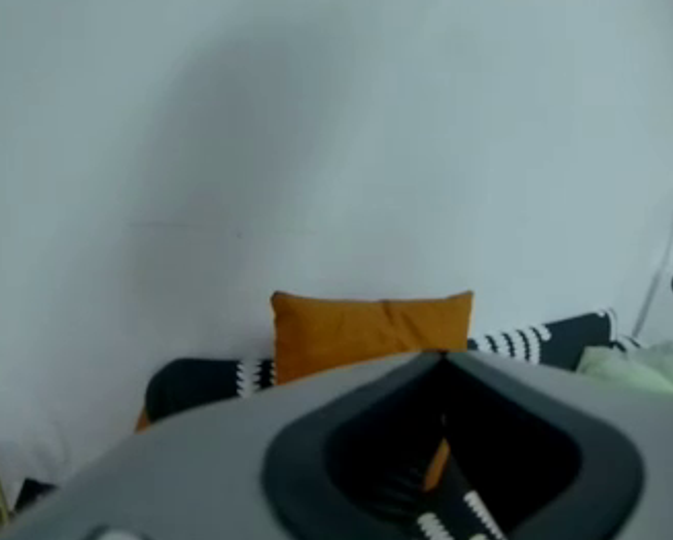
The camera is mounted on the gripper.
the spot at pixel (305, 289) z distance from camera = 0.813 m.
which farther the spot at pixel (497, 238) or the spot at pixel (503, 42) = The spot at pixel (497, 238).
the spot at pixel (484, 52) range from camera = 0.616 m.
